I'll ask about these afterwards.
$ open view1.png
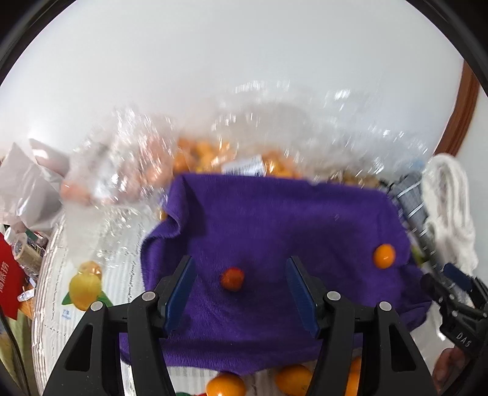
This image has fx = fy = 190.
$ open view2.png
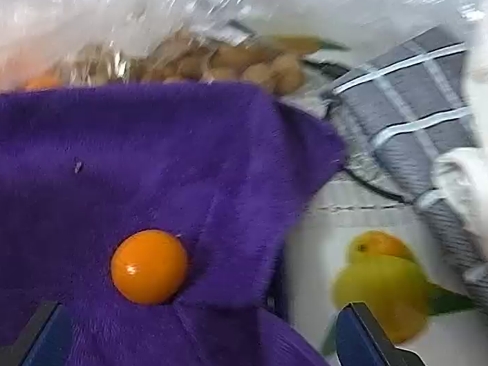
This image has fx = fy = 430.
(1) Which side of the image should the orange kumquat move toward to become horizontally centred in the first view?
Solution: left
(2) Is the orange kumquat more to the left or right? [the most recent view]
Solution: left
